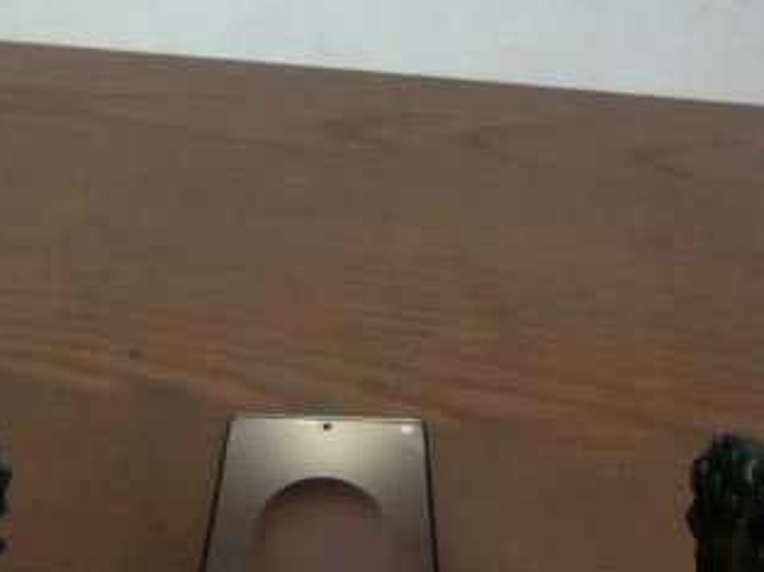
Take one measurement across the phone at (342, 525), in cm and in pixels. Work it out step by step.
Real size ≈ 7.7 cm
Opposite edges: (210, 525), (434, 525)
Apparent size = 434 - 210 = 224 px
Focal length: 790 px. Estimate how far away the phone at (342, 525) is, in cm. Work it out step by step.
Depth = focal length * real size / apparent size = 790 * 7.7 / 224 = 27.2 cm
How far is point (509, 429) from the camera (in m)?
0.32
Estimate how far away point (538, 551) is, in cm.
27.2
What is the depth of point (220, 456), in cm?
29.8
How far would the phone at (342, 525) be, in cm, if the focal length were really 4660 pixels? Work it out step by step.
Depth = focal length * real size / apparent size = 4660 * 7.7 / 224 = 160.2 cm
